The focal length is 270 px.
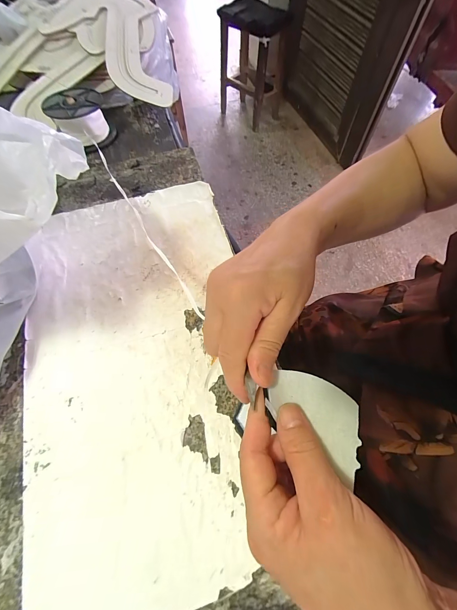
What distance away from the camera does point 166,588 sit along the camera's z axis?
0.205 metres

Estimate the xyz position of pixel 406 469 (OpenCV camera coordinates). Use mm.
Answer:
(205, 189, 310)

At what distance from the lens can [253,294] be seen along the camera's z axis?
0.593 ft

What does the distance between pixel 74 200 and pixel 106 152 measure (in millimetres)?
126

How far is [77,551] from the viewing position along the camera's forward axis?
216mm

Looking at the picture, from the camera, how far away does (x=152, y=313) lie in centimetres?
30.9

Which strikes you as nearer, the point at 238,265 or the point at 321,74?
the point at 238,265

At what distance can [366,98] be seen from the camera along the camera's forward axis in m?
1.263

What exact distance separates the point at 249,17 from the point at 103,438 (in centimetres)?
194.4

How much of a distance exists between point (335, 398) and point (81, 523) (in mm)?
231

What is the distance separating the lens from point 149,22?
0.563 meters

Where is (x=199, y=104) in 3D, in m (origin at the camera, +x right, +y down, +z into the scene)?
(-0.229, -1.590, 2.095)

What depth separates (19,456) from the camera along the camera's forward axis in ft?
0.810

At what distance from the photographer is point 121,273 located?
33.4 centimetres

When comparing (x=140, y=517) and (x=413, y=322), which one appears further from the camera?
(x=413, y=322)

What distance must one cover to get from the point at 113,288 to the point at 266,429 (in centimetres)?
24.2

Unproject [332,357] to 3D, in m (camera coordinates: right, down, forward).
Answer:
(0.148, 0.075, 0.382)

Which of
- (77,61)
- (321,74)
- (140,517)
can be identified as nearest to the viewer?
(140,517)

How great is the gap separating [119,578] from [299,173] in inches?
68.40

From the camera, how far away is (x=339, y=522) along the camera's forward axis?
13.5 cm

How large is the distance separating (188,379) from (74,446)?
118 millimetres

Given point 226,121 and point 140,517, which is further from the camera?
point 226,121

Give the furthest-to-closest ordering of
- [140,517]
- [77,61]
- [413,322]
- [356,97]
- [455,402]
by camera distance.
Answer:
[356,97] > [77,61] > [413,322] > [455,402] > [140,517]
